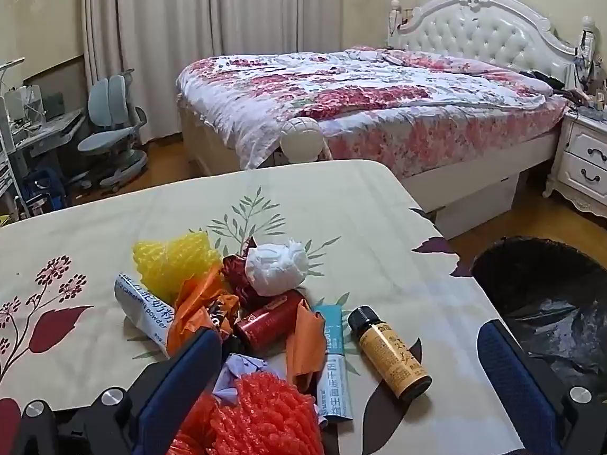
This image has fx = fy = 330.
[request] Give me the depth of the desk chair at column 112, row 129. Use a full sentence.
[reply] The range from the camera to the desk chair at column 112, row 129 is 1921 mm.
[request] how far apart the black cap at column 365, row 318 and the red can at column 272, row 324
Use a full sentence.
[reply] The black cap at column 365, row 318 and the red can at column 272, row 324 sit about 62 mm from each other.
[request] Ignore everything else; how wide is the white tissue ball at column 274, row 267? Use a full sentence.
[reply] The true width of the white tissue ball at column 274, row 267 is 46 mm.
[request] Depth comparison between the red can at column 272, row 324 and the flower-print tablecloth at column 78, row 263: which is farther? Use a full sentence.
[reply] Depth comparison of the red can at column 272, row 324 and the flower-print tablecloth at column 78, row 263: the farther is the flower-print tablecloth.
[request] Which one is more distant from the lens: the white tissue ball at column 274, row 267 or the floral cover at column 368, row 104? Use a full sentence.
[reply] Of the white tissue ball at column 274, row 267 and the floral cover at column 368, row 104, the one farther from the camera is the floral cover.
